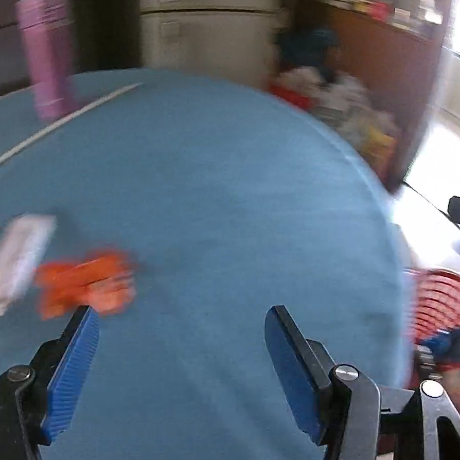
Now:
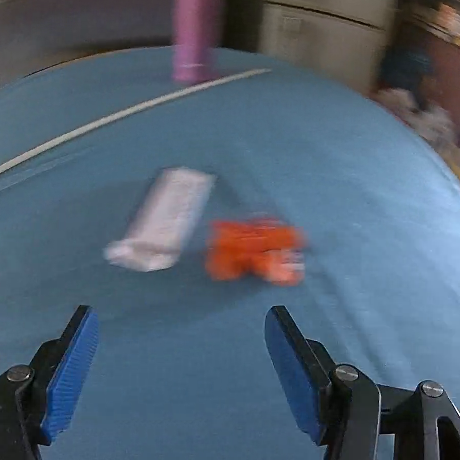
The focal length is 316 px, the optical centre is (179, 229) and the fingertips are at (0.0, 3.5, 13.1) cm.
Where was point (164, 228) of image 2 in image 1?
[3, 278]
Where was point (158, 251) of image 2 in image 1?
out of view
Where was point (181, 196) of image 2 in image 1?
[20, 244]
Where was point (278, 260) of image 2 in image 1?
[103, 290]
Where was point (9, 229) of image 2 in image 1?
out of view
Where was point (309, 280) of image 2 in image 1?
[142, 303]
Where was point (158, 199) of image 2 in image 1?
[0, 251]
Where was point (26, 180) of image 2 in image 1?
out of view
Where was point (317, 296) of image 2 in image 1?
[151, 318]
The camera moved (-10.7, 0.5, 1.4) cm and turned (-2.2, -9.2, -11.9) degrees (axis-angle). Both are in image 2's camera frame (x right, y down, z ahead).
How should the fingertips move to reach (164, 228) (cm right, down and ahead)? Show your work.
In image 1: (3, 278)
Lens distortion: too large to triangulate
Depth ≈ 24.9 cm
Right of the camera = (x - centre x) × depth / focal length = (164 - 179) × 24.9 / 316 = -1.2 cm
Down from the camera = (y - centre y) × depth / focal length = (228 - 229) × 24.9 / 316 = -0.1 cm
Offset = (right, down, depth) - fingertips = (-1.2, -0.1, 24.9) - (0.0, 3.5, 13.1) = (-1.2, -3.6, 11.8) cm
Would the fingertips close on that exact spot? no
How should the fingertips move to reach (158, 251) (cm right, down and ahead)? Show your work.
In image 1: out of view, so can't triangulate
Depth ≈ 23.3 cm
Right of the camera = (x - centre x) × depth / focal length = (158 - 179) × 23.3 / 316 = -1.5 cm
Down from the camera = (y - centre y) × depth / focal length = (251 - 229) × 23.3 / 316 = 1.6 cm
Offset = (right, down, depth) - fingertips = (-1.5, 1.6, 23.3) - (0.0, 3.5, 13.1) = (-1.5, -1.9, 10.2) cm
Would the fingertips close on that exact spot? no
